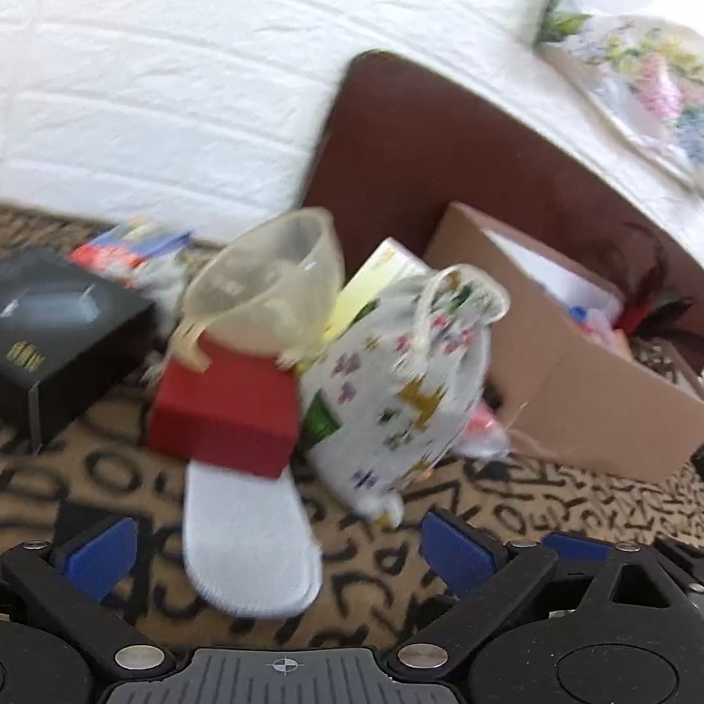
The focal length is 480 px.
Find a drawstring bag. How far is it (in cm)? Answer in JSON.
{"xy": [389, 396], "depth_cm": 21.5}
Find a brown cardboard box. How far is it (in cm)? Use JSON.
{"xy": [578, 404], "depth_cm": 32.7}
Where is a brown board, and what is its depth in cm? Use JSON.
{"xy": [410, 142], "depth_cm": 44.0}
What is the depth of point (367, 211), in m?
0.487
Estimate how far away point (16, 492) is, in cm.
19.3
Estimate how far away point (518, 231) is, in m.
0.509
